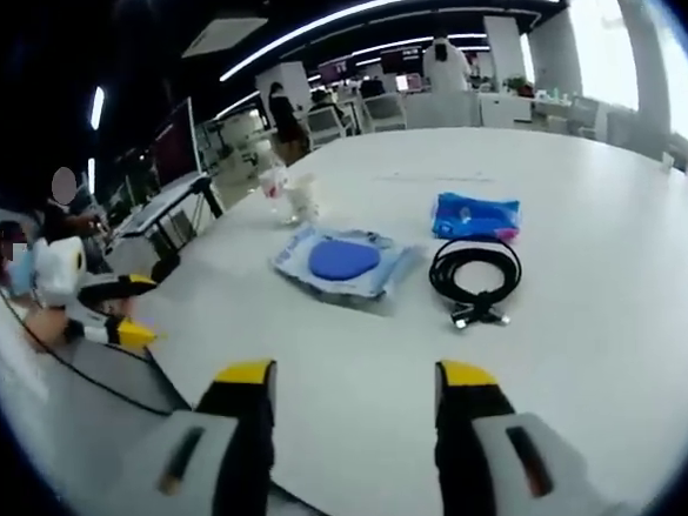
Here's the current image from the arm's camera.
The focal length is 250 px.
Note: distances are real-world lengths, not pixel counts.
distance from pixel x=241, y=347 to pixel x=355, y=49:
618.8 cm
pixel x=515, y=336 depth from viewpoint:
18.5 cm
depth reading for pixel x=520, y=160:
48.4 cm
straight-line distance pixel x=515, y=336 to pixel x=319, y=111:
303.4 cm
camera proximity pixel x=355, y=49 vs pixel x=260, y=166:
pixel x=260, y=166
